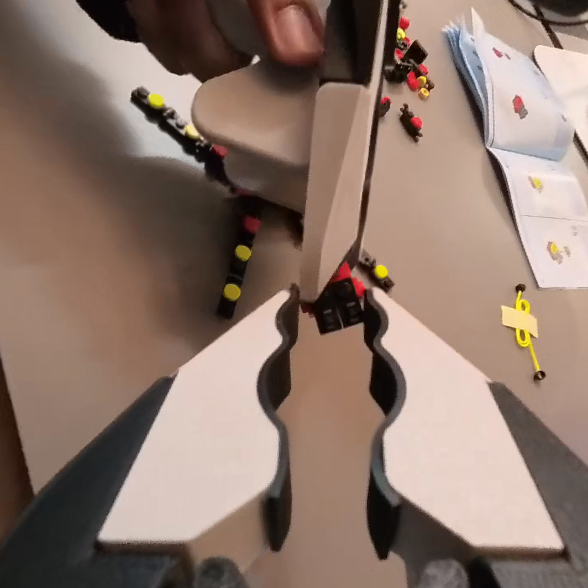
> Quick one: depth of the open instruction booklet at [533, 156]?
0.401 m
> Quick one: depth of the surface at [285, 200]?
0.179 m
> Quick one: depth of the surface at [509, 211]?
0.354 m
> Quick one: depth of the surface at [161, 206]?
0.234 m
> Quick one: depth of the surface at [135, 260]?
0.217 m
> Quick one: depth of the surface at [322, 426]?
0.216 m
